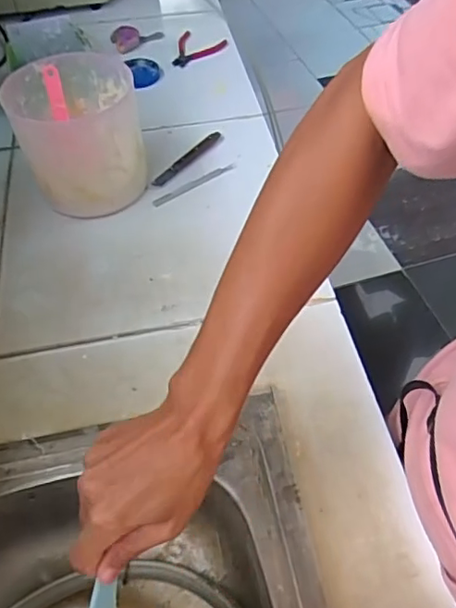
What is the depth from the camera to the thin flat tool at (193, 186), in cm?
80.0
